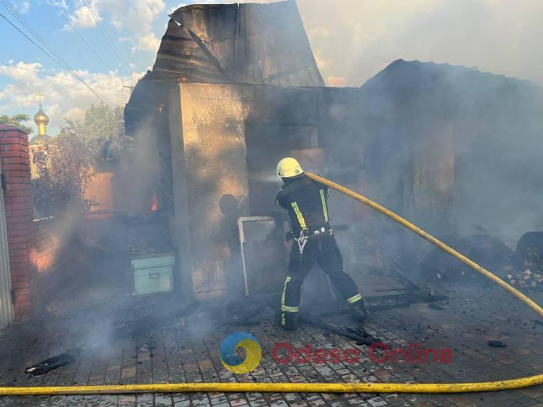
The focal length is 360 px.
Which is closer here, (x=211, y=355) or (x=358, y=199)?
(x=211, y=355)

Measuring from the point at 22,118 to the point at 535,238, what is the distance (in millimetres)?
46517

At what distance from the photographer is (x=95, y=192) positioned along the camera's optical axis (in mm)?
17578

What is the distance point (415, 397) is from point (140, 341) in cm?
331

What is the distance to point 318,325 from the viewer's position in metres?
4.79

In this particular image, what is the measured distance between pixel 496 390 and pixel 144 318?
14.7 feet

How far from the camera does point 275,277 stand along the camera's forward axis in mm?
5996

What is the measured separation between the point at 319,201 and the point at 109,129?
3082cm

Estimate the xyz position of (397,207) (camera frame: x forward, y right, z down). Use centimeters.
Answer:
(854, 302, 9)

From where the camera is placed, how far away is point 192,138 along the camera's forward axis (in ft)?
19.3

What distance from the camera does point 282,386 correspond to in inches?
128

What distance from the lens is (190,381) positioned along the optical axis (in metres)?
3.55

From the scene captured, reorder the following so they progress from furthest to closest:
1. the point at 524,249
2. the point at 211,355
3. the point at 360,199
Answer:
the point at 524,249, the point at 360,199, the point at 211,355

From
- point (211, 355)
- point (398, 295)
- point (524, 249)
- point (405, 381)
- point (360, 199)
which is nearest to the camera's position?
point (405, 381)

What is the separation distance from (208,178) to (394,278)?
12.3ft

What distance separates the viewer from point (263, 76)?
652cm

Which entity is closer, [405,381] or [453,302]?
[405,381]

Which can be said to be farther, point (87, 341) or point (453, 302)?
point (453, 302)

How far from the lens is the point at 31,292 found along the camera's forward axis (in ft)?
18.4

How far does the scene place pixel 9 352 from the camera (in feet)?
14.7

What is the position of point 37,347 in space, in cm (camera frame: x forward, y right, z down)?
(458, -301, 186)

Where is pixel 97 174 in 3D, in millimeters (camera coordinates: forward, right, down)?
(17656, -8644, -1432)

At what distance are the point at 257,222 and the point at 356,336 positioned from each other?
2420mm
